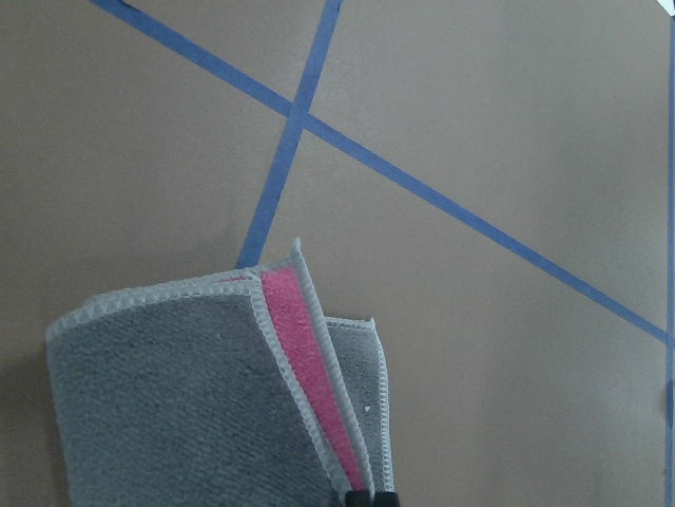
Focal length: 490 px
> I want the one farther from the camera, the spot at [602, 376] or the spot at [488, 315].
the spot at [602, 376]
> What's the distance from my viewpoint to the spot at [118, 492]? (Unit: cm) A rough figure will do. Spell it out.
seventeen centimetres
> Compare the spot at [543, 72] with the spot at [272, 53]: which one is closer to the camera?
the spot at [272, 53]
> Determine whether the spot at [218, 75] is positioned at a distance of less than 10 centimetres from the camera. Write 1 for yes and 0 for no.
0
